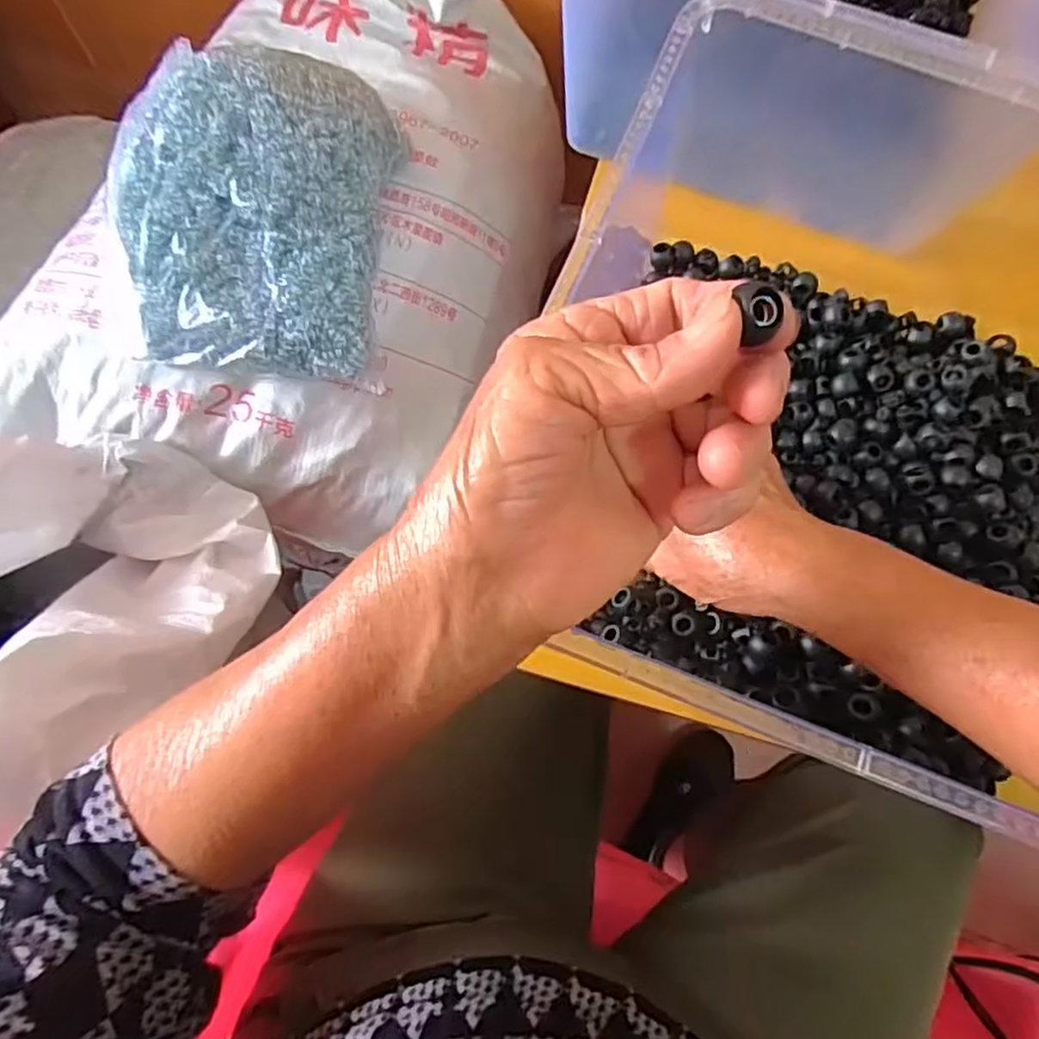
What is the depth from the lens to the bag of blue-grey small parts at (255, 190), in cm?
45.3
